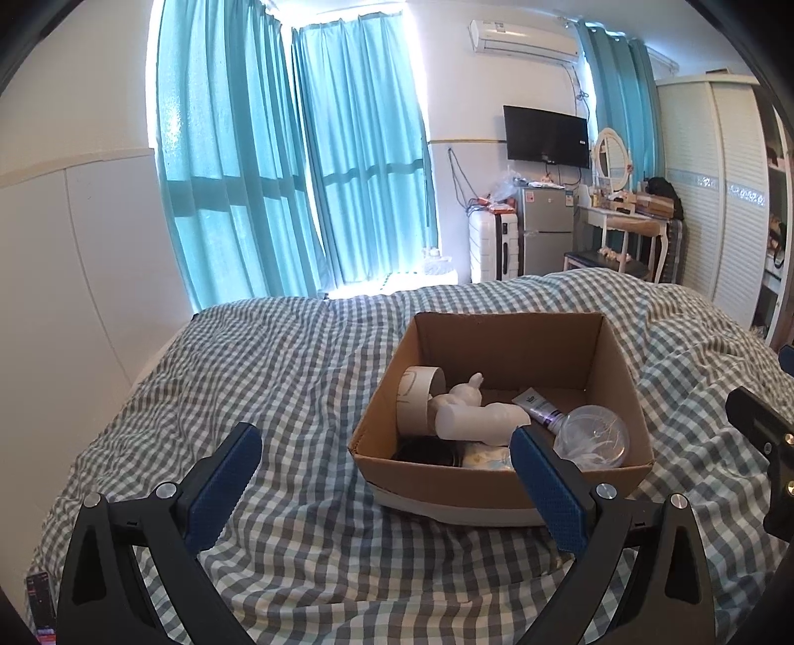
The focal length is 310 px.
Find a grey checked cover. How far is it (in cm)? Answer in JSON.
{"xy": [307, 560], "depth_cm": 19.6}
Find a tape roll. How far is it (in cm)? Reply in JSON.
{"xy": [420, 384], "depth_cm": 28.1}
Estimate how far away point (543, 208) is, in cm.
168.2
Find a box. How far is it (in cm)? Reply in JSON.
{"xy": [569, 356], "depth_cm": 30.1}
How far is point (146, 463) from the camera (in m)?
0.298
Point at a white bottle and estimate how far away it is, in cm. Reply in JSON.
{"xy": [492, 424], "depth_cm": 26.5}
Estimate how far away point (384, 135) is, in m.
1.941
